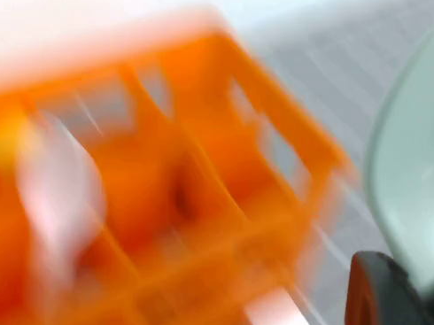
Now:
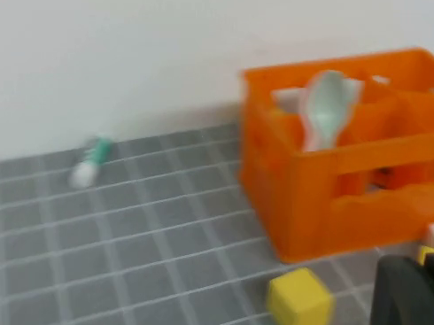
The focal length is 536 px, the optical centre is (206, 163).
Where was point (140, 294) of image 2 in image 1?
out of view
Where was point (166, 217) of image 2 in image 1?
out of view
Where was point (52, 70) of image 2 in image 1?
out of view
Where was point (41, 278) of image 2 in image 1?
out of view
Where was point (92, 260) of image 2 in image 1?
out of view
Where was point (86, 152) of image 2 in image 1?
out of view
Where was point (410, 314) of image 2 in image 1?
on the gripper
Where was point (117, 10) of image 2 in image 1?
out of view
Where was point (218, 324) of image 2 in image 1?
out of view
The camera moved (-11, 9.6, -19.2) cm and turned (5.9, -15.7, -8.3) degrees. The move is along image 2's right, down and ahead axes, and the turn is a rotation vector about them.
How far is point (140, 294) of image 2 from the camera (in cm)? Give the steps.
In image 1: out of view, so can't triangulate
Depth by eye ~ 44.3 cm
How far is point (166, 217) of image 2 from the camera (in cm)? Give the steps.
In image 1: out of view, so can't triangulate
Depth by eye ~ 51.8 cm
